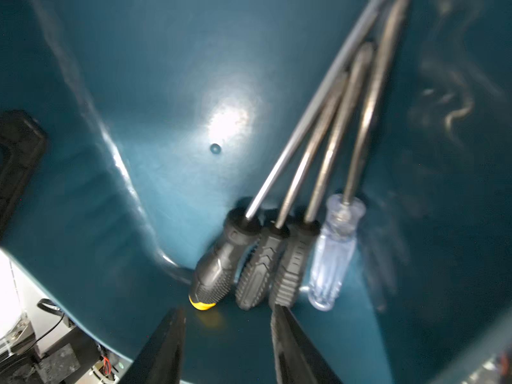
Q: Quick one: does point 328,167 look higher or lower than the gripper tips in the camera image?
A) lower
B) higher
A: B
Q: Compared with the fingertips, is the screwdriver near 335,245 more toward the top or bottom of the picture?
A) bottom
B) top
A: B
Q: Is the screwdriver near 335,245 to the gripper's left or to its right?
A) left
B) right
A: B
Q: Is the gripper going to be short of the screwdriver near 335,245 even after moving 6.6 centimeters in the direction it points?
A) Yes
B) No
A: B
